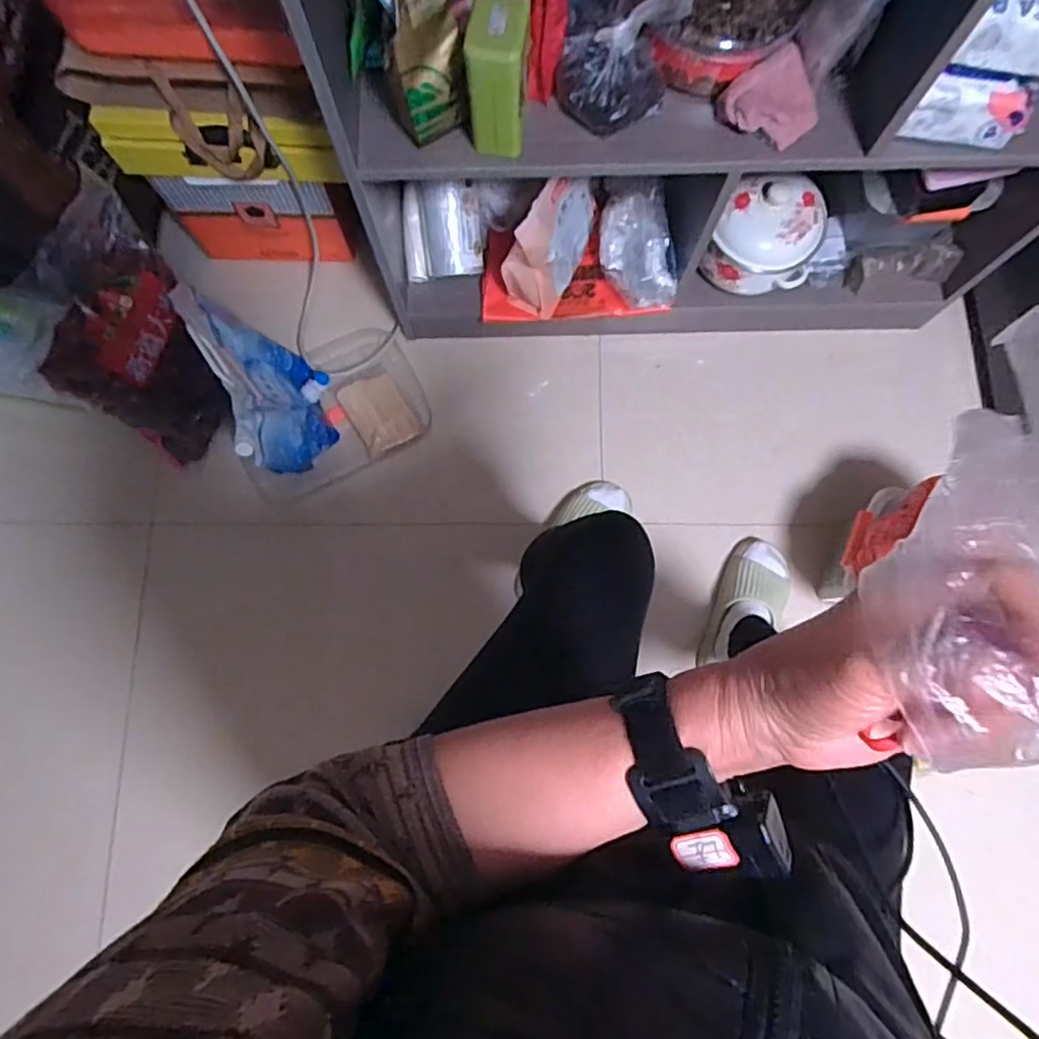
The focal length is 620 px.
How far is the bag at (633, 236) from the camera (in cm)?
99.3
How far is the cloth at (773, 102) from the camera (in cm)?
72.2
